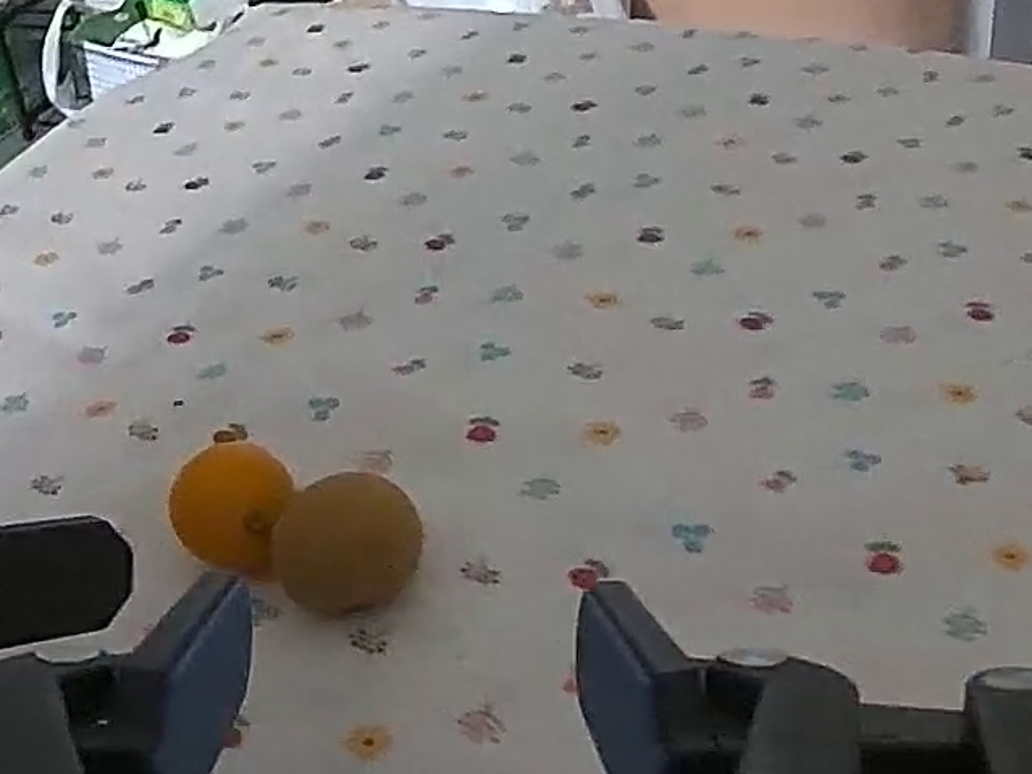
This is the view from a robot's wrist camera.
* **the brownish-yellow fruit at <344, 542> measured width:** 27 mm
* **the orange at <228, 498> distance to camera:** 225 mm
